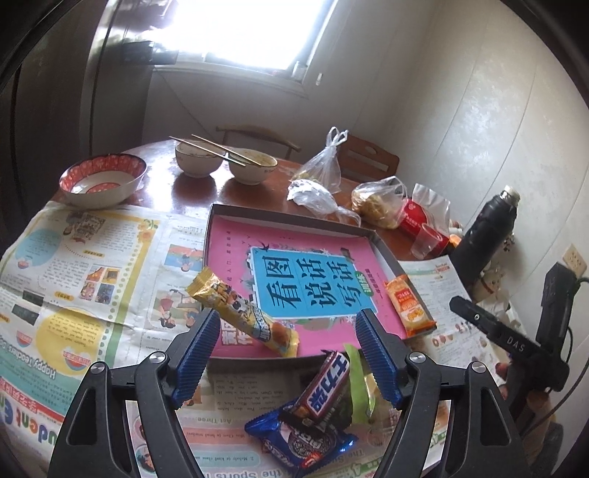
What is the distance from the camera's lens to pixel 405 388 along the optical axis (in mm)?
62

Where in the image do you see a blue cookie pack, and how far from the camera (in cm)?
(300, 439), 13.7 cm

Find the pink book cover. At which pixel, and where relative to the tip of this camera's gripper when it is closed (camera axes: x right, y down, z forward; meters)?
[294,264], offset (0.006, -0.017, 0.187)

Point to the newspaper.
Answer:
(84, 257)

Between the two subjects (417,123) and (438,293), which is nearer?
(438,293)

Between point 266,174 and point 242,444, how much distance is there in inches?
18.65

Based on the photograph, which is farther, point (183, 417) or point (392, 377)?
point (183, 417)

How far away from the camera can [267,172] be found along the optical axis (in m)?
0.468

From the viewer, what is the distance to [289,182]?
23.00 inches

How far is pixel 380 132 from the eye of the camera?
1.341 m

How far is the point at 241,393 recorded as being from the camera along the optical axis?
174 millimetres

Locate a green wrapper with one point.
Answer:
[358,378]

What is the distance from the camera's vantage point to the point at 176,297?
0.225 m

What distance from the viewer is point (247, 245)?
1.031 ft

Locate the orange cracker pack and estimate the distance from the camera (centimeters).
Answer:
(408, 306), 28.9 centimeters

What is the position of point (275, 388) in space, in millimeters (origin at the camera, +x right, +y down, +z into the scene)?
(-14, 130, 188)

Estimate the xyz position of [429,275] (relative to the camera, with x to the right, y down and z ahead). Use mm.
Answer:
(320, 55, 453)

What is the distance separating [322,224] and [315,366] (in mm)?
244

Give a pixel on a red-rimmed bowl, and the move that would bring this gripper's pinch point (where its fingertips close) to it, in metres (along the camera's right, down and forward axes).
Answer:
(103, 178), offset (-0.364, -0.177, 0.183)

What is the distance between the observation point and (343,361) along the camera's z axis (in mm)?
172

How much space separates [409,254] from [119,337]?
580 mm

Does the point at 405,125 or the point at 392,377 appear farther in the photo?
the point at 405,125

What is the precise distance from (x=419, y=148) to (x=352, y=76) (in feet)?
1.966
